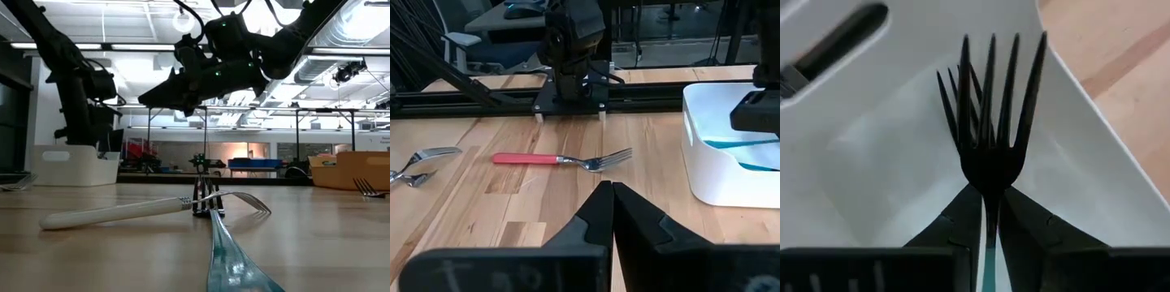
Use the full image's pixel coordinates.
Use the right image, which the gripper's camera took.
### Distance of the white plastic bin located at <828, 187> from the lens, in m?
0.146 meters.

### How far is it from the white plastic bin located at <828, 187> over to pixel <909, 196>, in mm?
47 millimeters.

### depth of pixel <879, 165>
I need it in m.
0.145 meters.

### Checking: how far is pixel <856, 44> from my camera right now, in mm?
140 millimeters.

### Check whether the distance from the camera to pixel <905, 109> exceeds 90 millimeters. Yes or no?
Yes.

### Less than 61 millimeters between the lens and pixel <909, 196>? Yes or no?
No.

